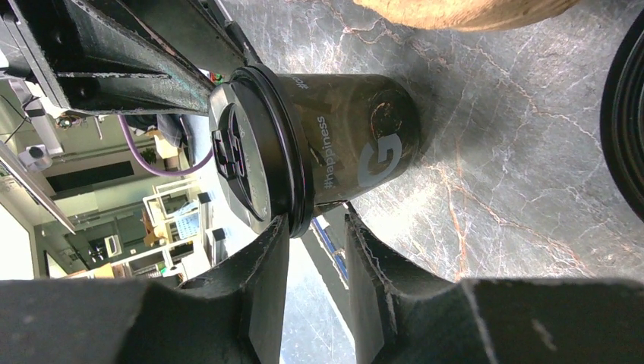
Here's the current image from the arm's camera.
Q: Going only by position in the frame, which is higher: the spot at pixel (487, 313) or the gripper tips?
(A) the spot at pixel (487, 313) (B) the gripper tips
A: B
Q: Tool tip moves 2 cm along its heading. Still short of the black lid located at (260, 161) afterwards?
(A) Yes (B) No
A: B
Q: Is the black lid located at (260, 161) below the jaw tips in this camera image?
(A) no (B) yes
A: A
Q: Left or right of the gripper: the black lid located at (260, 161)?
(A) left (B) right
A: A
